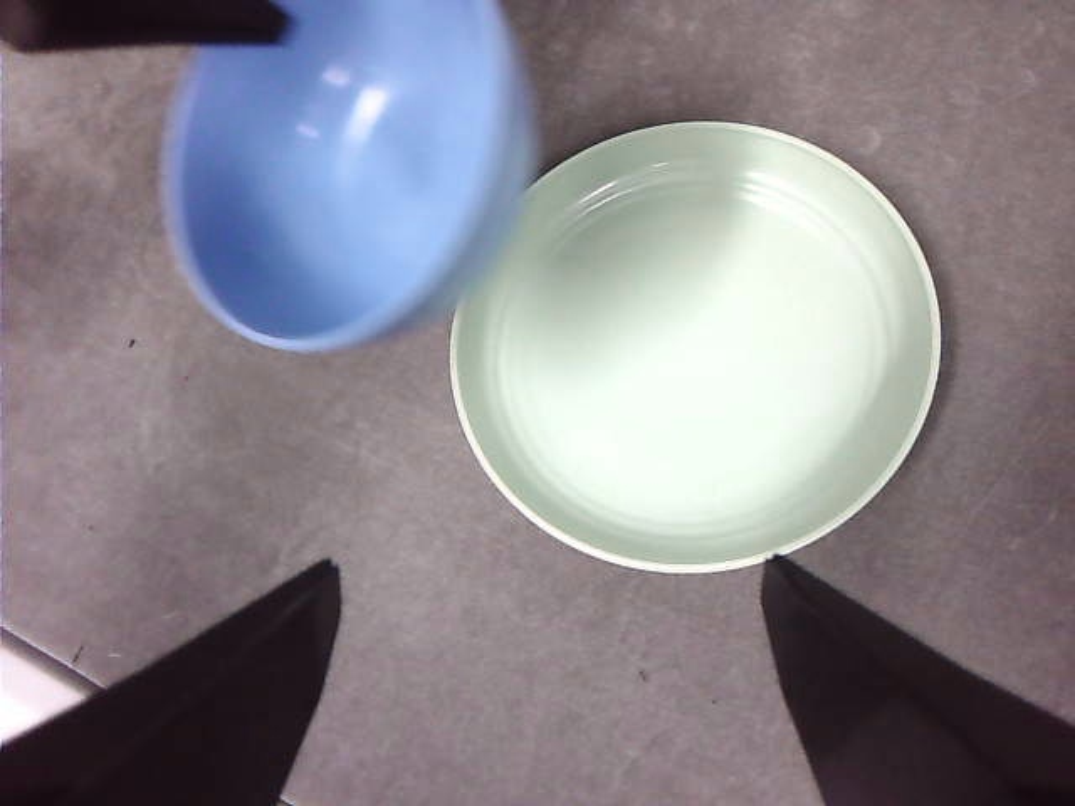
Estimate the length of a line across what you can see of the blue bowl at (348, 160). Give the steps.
Physical size ≈ 13.4 cm
Edges: (165, 175), (529, 175)
Apparent size = 529 − 165 = 364 px
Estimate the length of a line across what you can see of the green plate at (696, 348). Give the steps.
Physical size ≈ 19.8 cm
Edges: (582, 549), (821, 150)
Apparent size = √((821 − 582)² + (549 − 150)²) = 465 px
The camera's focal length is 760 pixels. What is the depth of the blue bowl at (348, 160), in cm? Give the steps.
Depth = focal length × physical size / apparent size = 760 × 13.4 / 364 = 28.0 cm
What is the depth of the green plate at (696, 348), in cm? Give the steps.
Depth = focal length × physical size / apparent size = 760 × 19.8 / 465 = 32.4 cm
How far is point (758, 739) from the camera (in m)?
0.290
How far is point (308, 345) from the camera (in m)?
0.255
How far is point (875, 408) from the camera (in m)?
0.306
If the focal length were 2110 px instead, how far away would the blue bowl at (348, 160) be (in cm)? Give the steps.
Depth = focal length × physical size / apparent size = 2110 × 13.4 / 364 = 77.7 cm
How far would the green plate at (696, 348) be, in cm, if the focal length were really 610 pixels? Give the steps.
Depth = focal length × physical size / apparent size = 610 × 19.8 / 465 = 26.0 cm
